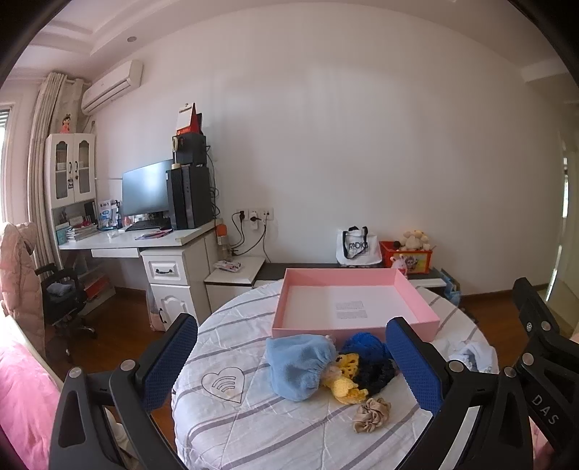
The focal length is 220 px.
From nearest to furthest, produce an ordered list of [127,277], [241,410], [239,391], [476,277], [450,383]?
1. [450,383]
2. [241,410]
3. [239,391]
4. [476,277]
5. [127,277]

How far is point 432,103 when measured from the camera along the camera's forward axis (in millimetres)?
1111

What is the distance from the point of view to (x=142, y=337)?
4.331 feet

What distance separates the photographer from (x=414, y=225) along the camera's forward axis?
55.48 inches

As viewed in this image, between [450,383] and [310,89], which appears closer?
[450,383]

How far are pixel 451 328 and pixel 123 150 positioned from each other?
2.372 metres

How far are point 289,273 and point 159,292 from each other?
39.18 inches

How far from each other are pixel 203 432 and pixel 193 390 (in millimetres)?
73

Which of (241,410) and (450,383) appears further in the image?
(241,410)

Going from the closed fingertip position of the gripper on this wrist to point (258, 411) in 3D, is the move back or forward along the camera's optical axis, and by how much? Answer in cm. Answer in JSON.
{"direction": "forward", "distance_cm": 9.9}

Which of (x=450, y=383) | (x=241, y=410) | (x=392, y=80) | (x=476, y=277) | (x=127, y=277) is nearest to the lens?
(x=450, y=383)

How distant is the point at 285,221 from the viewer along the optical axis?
58.92 inches

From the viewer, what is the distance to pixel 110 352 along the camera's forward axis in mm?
1106

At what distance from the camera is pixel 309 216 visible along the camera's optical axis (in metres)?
1.470

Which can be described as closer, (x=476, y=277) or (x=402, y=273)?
(x=402, y=273)

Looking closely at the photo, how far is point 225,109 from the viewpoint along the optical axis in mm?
1293

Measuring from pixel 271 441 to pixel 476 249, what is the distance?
6.527 feet

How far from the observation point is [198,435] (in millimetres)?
190

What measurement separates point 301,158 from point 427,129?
3.102 feet

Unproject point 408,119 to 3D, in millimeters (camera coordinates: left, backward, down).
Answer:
(-809, -1188, -917)

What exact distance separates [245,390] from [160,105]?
200.5 cm

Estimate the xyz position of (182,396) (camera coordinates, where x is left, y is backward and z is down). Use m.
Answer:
(0.152, -0.242, 0.202)

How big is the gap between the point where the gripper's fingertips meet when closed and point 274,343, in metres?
0.170

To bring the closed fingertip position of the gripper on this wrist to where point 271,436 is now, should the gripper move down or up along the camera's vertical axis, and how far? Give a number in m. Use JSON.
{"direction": "down", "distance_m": 0.176}

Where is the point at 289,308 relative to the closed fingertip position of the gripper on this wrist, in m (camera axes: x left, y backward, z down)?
(0.002, -0.329, 0.082)

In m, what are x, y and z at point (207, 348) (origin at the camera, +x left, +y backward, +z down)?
(0.142, -0.342, 0.163)

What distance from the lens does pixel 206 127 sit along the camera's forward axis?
4.403ft
